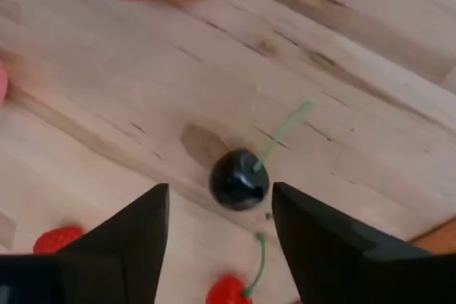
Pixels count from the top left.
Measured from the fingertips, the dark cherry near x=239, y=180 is 0.013 m away.
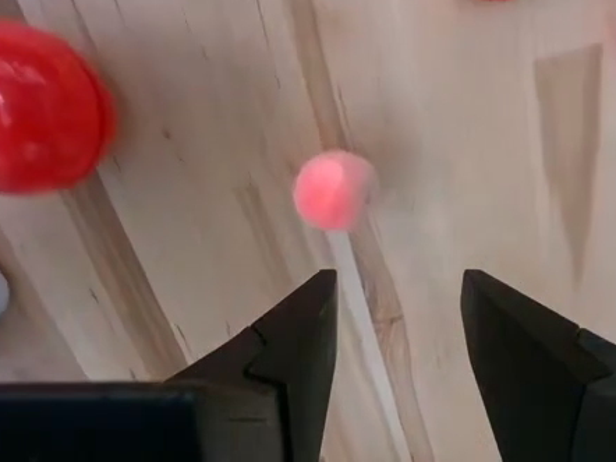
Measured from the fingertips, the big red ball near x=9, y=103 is 0.127 m away.
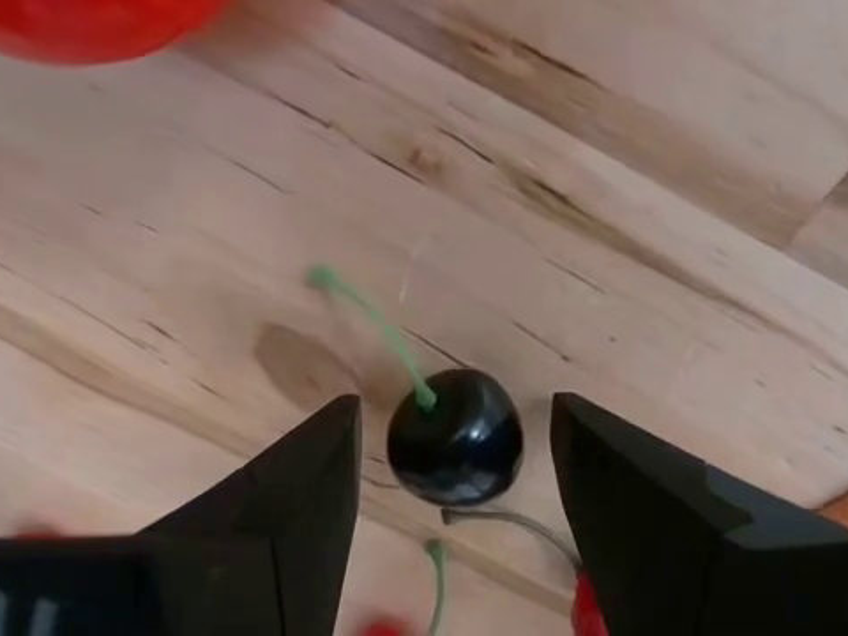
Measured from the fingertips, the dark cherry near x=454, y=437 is 0.007 m away.
